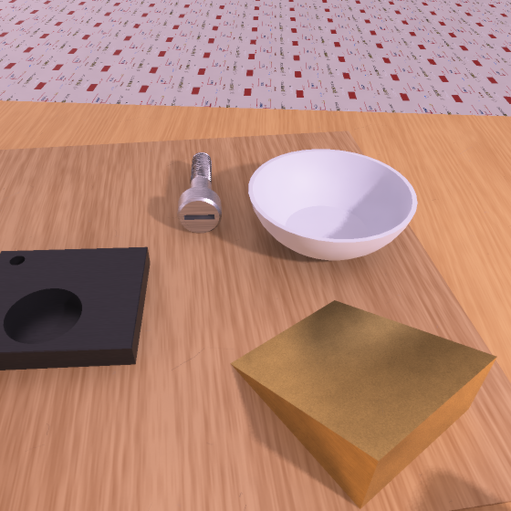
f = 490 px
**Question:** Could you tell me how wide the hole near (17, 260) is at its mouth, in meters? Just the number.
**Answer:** 0.01

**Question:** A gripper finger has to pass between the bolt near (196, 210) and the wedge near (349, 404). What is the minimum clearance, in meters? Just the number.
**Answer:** 0.10

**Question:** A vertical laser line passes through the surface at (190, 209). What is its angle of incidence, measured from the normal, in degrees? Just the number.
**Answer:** 90

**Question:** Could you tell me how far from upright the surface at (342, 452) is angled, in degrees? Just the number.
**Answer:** 0

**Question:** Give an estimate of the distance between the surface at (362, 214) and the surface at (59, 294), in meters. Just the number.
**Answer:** 0.21

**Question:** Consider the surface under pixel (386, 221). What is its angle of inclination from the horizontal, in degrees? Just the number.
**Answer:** 48

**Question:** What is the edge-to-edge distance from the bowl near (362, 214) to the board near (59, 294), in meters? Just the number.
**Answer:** 0.07

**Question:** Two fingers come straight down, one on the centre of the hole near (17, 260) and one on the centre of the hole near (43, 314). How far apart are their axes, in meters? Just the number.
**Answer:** 0.05

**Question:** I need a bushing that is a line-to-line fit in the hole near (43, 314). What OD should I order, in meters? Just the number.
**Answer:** 0.04

